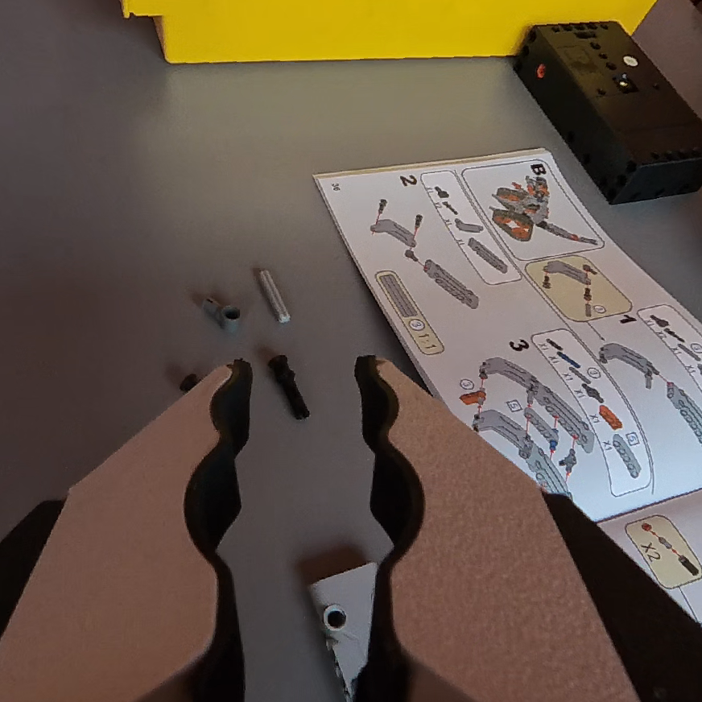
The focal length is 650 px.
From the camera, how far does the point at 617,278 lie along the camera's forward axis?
29.3 centimetres

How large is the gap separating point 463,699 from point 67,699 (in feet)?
0.135

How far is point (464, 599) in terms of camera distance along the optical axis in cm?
7.6

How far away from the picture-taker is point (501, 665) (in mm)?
68

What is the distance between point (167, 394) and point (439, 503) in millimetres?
151

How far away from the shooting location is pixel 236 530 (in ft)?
0.657

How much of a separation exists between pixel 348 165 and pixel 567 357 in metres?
0.133

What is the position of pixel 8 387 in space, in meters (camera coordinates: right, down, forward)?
(-0.115, 0.013, 0.211)

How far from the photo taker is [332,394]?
237 millimetres

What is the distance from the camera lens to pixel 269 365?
23.3 cm

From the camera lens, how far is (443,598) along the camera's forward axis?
0.076 metres

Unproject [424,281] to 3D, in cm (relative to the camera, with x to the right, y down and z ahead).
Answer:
(3.0, -2.7, 27.3)

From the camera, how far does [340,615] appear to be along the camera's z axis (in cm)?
18.8

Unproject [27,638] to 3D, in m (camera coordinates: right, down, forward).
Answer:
(-0.037, 0.033, 0.069)

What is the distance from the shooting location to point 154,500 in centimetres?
9.1
